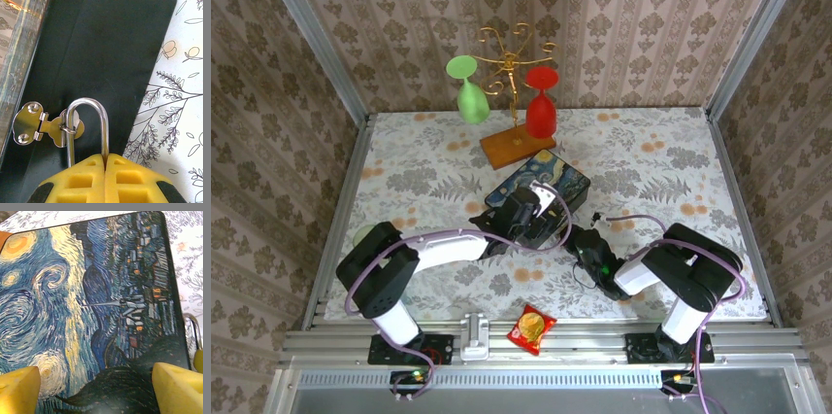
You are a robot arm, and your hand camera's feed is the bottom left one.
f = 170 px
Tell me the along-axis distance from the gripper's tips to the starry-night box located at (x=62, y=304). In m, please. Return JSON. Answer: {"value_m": 0.052}
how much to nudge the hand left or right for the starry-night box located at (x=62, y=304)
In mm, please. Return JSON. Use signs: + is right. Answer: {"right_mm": -27}
